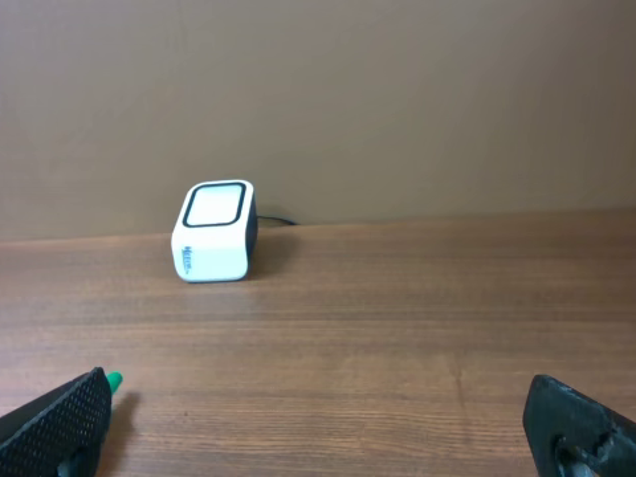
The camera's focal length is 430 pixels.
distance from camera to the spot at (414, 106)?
Depth: 56.1 cm.
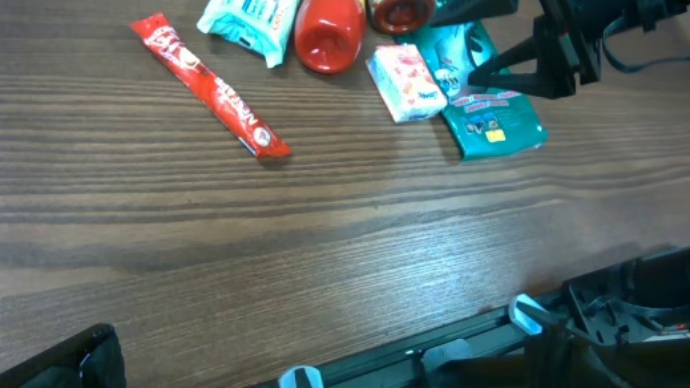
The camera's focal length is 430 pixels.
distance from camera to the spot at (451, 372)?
Depth: 29.7 cm.
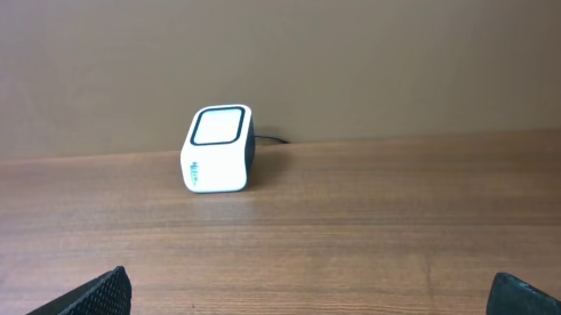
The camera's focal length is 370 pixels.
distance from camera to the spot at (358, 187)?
Depth: 48.9 cm.
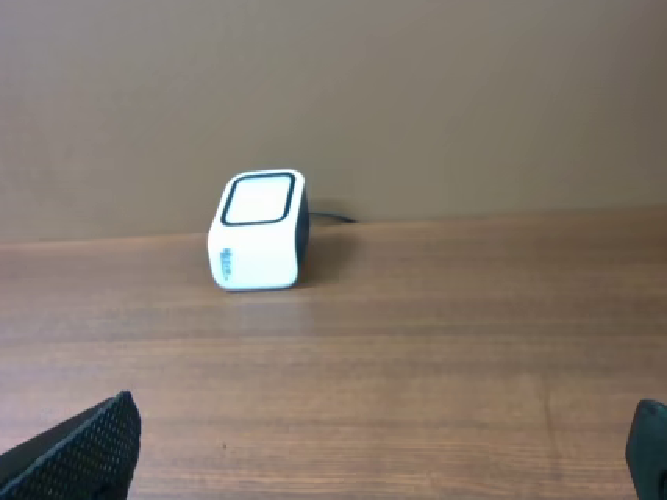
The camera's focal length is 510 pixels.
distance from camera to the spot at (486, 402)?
Depth: 34.2 cm.
